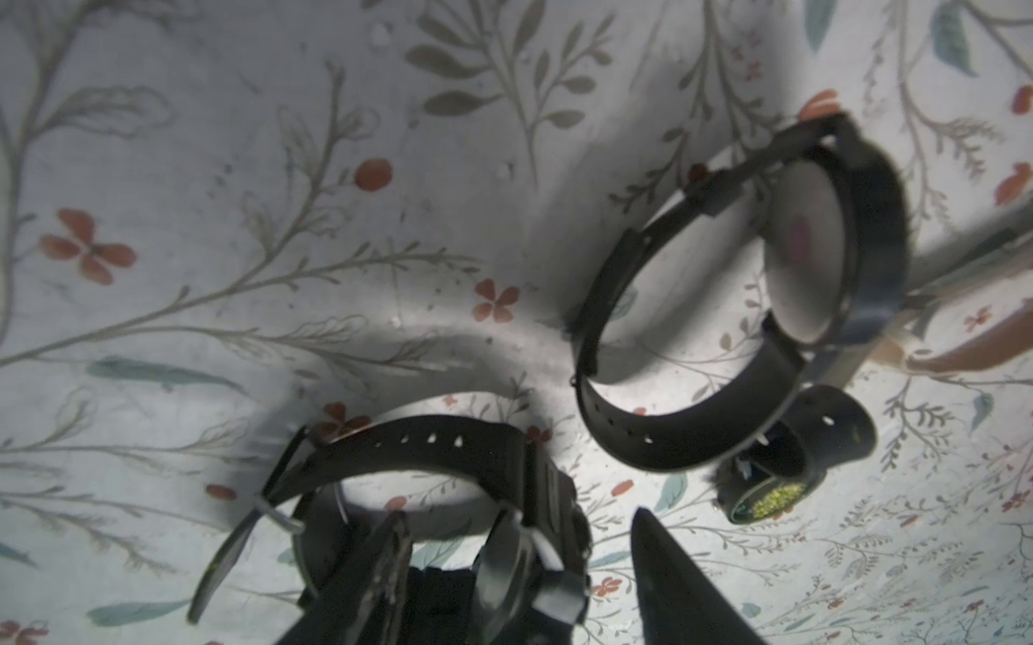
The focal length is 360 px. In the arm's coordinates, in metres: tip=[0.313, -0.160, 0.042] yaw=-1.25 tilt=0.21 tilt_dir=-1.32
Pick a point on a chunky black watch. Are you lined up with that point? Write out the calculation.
Chunky black watch: pixel (536, 502)
Spot straight below the gripper: (516, 527)
Offset right in the image ≈ 0.004 m
Offset up in the image ≈ 0.015 m
Image right, in the arm's axes = (cos(yaw), sin(yaw)) = (cos(-1.25), sin(-1.25)) = (0.315, -0.949)
Image up, in the arm's axes = (-sin(yaw), cos(yaw)) = (0.949, 0.315)
Move = offset right * image right + offset up * image up = 0.004 * (0.315, -0.949) + 0.015 * (0.949, 0.315) = (0.015, 0.001) m
Target = tip + move = (0.313, -0.160) + (0.015, 0.001) = (0.328, -0.159) m
Distance to move = sqrt(0.015^2 + 0.001^2) = 0.015 m
Lined up (within 0.02 m)? 0.015 < 0.02, so yes
